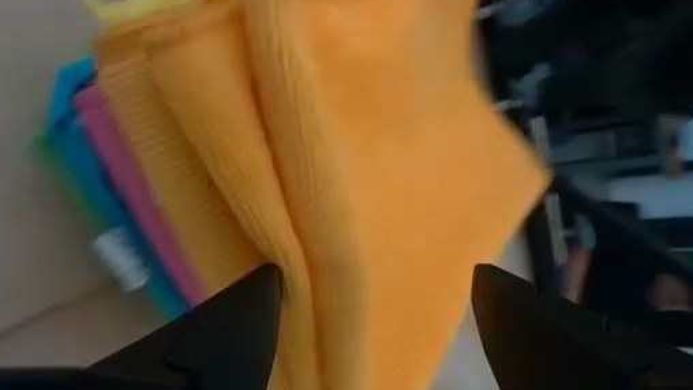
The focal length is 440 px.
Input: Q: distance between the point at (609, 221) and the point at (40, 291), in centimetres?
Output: 57.4 centimetres.
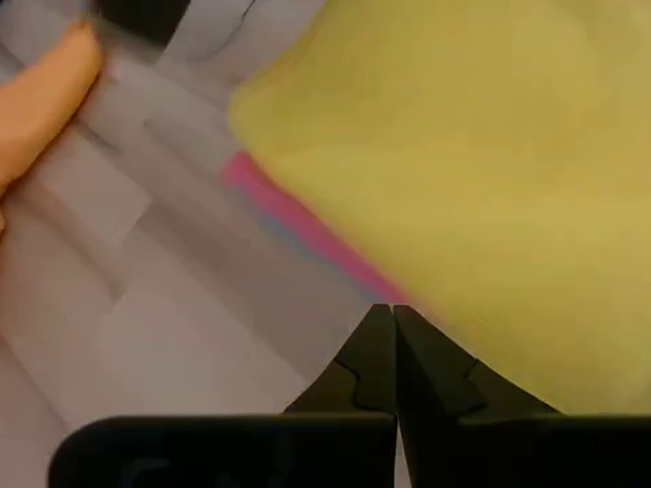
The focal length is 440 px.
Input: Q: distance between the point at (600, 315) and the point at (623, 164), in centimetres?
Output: 6.8 centimetres.
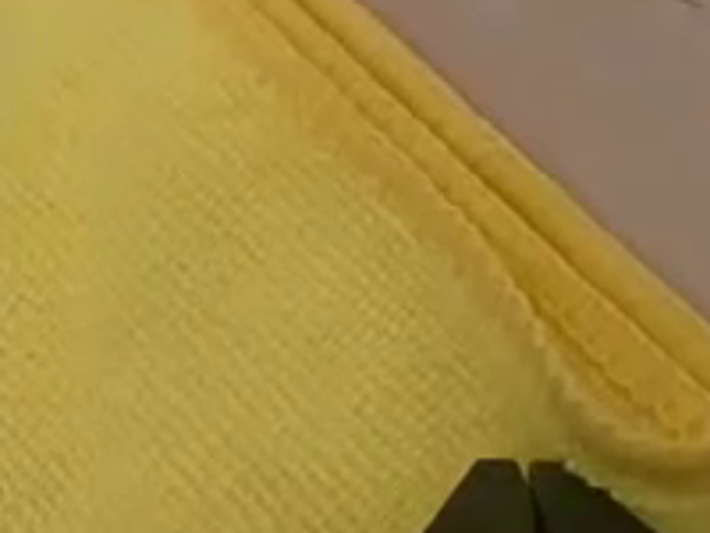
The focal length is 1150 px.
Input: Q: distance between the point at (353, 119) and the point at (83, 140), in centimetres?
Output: 3.9 centimetres.
